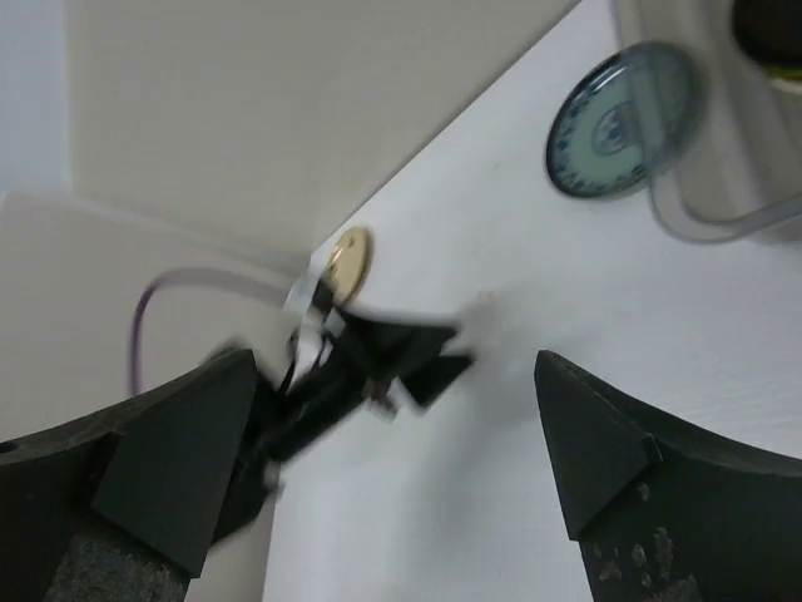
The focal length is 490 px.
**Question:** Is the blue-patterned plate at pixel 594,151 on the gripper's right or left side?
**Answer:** right

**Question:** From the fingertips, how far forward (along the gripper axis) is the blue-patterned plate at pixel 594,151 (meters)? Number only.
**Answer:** 0.320

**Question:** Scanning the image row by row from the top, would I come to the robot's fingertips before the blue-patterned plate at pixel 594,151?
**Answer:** no

